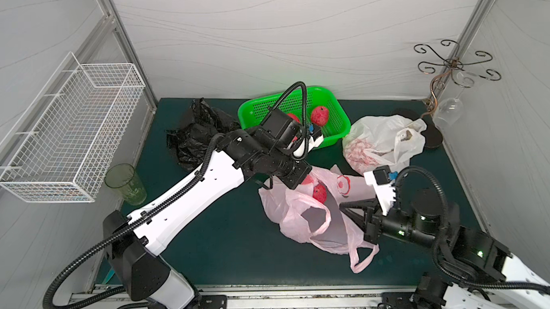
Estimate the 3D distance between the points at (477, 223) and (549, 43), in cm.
54.2
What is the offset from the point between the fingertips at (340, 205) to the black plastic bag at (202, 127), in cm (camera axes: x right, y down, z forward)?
-39.9, -17.9, 31.7
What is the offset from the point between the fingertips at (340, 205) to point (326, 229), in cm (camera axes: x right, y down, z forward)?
-4.0, 3.5, -5.2
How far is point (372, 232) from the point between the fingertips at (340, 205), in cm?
10.2
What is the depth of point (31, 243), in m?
0.654
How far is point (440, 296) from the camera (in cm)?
64.3
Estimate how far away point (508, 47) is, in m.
0.868
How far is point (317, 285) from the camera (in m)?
0.804
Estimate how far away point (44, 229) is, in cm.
68.1
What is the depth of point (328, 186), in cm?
74.1
